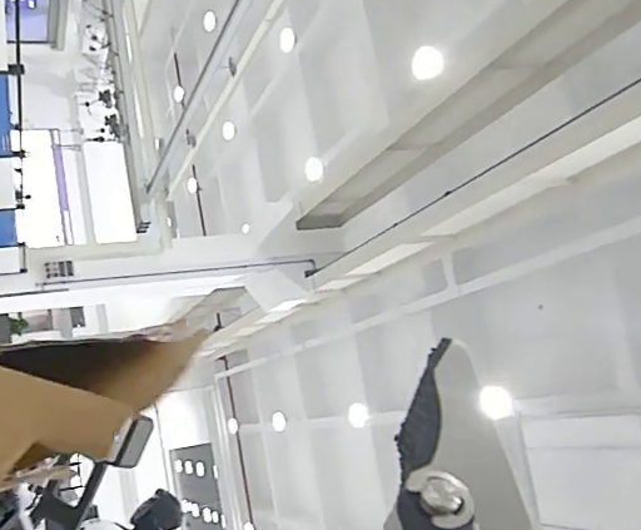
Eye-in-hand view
Q1. I want to know how far point 493,10 is from point 177,51. I need it in feet. Just the number.
A1. 14.5

Q2. Which sits closer to the camera, point 177,51 or point 493,10, in this frame?
A2. point 493,10

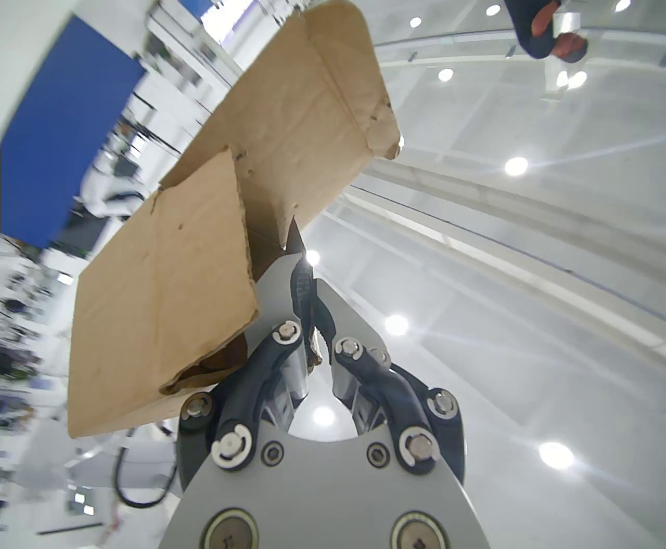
Q3. I want to know how far point 227,32 is from point 527,238. I need it in feet. Just the number.
A3. 26.3

Q4. Which sits closer to the camera, point 227,32 or point 128,65, in this frame?
A4. point 128,65

